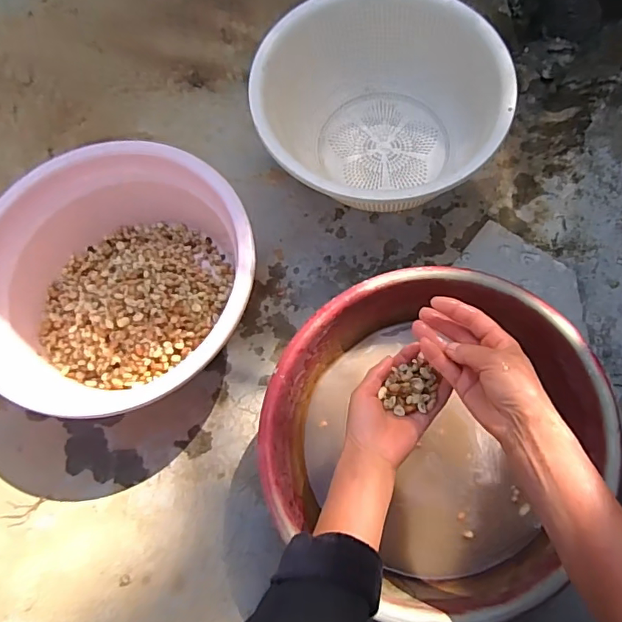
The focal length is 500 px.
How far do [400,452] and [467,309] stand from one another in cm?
15.1

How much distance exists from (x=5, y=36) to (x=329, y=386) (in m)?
0.91

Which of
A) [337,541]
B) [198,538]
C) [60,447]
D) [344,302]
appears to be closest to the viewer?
[337,541]

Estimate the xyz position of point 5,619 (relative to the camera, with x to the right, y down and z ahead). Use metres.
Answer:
(-0.386, 0.407, 0.705)

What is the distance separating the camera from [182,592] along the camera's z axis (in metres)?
0.66

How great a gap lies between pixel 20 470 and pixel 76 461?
0.262 ft

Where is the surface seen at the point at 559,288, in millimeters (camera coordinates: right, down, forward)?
(366, -31, 679)

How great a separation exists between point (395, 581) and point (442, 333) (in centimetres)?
28.9

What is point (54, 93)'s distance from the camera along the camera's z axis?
39.54 inches

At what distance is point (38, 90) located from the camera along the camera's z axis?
1006mm

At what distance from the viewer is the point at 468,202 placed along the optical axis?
0.81 meters

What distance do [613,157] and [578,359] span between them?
0.43m

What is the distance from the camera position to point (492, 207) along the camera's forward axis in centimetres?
79.9

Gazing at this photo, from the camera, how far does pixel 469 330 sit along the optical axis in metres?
0.46

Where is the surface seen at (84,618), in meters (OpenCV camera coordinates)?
(-0.280, 0.398, 0.676)

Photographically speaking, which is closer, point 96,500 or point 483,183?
point 96,500

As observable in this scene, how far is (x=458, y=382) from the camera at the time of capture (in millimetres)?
445

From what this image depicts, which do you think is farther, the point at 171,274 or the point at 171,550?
the point at 171,274

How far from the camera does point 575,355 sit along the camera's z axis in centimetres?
53.2

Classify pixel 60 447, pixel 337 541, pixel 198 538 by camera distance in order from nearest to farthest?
pixel 337 541 < pixel 198 538 < pixel 60 447

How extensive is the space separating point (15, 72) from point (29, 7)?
14.9cm

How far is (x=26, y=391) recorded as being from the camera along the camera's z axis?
0.66 meters

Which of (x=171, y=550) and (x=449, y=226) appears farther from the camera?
(x=449, y=226)
